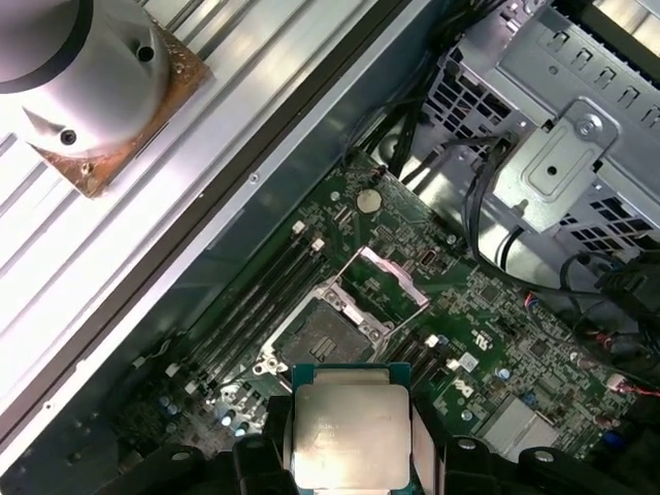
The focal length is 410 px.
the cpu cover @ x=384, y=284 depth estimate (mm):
332
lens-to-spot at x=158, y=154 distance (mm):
364
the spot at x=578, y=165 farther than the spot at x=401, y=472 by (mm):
106
